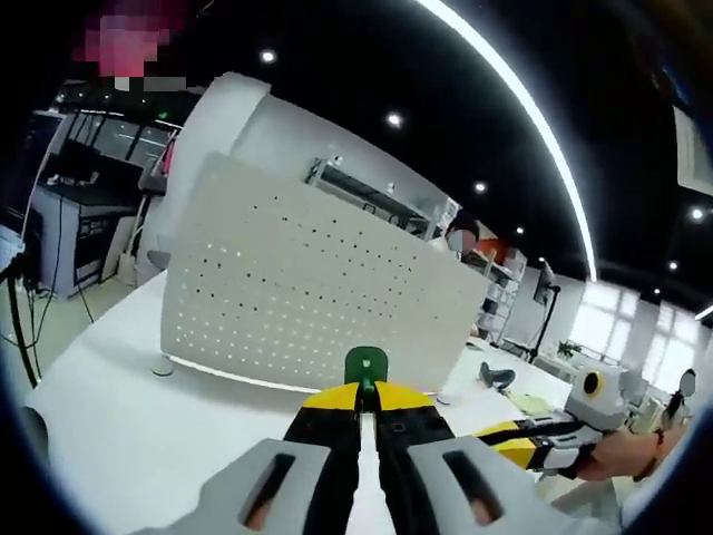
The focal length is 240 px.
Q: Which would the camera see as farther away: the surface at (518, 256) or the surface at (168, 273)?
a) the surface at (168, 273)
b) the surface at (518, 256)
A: b)
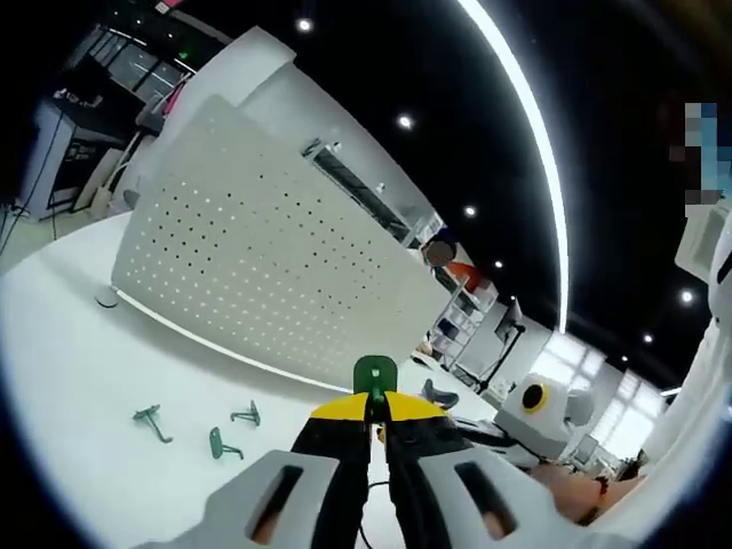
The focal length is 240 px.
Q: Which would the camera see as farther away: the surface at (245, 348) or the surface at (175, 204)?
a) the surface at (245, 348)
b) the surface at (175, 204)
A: a)
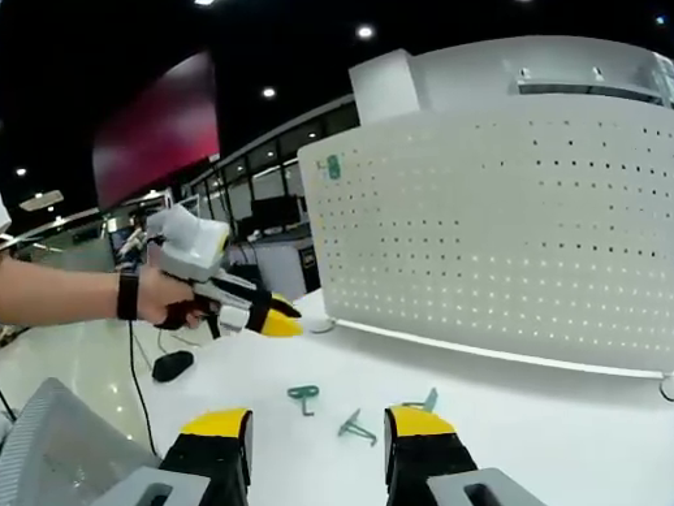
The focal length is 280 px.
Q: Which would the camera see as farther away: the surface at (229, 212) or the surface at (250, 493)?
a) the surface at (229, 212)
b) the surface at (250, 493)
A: a)
